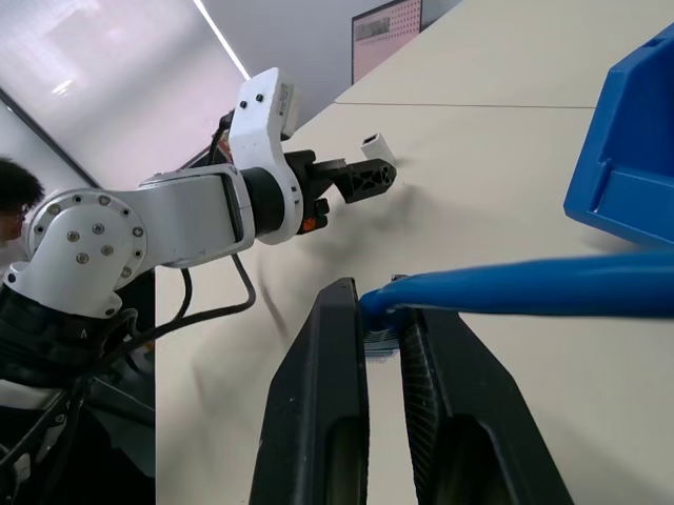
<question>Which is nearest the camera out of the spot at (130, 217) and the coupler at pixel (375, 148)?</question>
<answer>the spot at (130, 217)</answer>
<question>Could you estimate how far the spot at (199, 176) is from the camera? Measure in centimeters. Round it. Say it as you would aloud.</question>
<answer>twenty-six centimetres</answer>
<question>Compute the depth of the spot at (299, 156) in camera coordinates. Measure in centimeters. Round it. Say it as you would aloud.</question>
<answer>thirty-two centimetres</answer>
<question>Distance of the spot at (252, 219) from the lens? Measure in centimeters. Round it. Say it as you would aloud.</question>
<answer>twenty-eight centimetres</answer>
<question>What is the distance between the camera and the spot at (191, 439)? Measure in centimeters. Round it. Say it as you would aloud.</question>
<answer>thirty centimetres</answer>
